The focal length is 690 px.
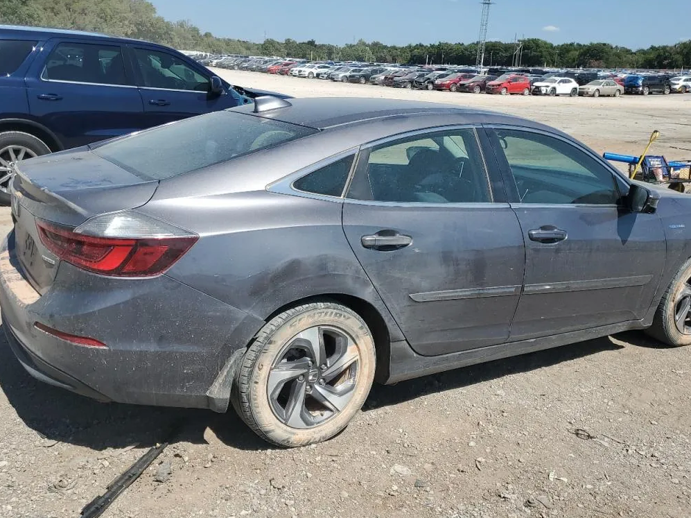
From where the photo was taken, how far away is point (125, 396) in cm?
294

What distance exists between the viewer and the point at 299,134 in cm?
340

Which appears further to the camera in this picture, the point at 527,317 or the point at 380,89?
the point at 380,89

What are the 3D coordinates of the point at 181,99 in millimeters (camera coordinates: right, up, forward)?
(-2008, 1959, 8506)

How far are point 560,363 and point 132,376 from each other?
2.84 metres

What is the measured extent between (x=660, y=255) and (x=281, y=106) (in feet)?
8.48

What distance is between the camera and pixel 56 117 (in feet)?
25.1

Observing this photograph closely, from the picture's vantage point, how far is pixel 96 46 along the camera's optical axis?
8062 mm

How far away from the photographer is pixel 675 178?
30.4ft

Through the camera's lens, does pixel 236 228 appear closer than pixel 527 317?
Yes

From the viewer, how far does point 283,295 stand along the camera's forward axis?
9.88 feet

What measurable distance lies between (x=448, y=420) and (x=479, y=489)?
24.5 inches

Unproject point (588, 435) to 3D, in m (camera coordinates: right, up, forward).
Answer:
(1.29, -0.94, 3.61)

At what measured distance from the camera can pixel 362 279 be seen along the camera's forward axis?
3.22 meters

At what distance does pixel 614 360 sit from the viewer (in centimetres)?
460

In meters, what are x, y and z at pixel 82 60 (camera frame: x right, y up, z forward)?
(-3.01, 2.26, 7.94)

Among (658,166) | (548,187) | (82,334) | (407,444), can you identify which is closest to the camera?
(82,334)

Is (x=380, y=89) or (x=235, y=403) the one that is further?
(x=380, y=89)

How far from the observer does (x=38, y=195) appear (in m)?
3.17

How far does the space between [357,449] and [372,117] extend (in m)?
1.69

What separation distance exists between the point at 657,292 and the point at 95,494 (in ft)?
11.8

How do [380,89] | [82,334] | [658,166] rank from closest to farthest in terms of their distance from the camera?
[82,334]
[658,166]
[380,89]

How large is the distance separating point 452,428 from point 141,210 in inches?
76.0
